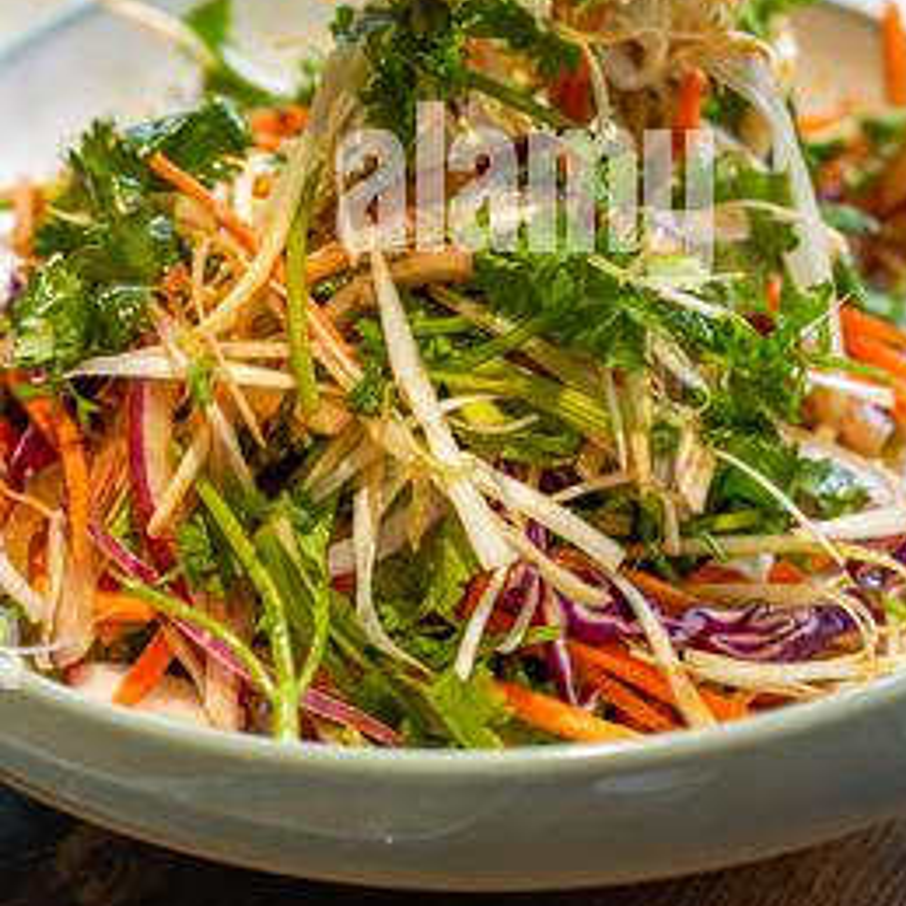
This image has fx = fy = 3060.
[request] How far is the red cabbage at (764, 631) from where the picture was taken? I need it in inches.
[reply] Looks like 26.1 in.
